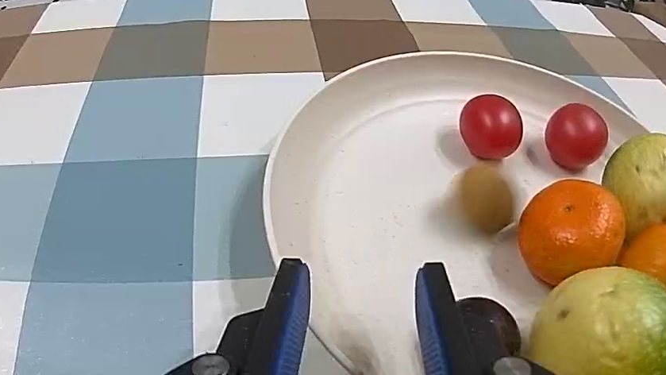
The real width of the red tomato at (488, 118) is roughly 1.1 inches.
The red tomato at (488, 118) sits 8.3 inches from the camera.
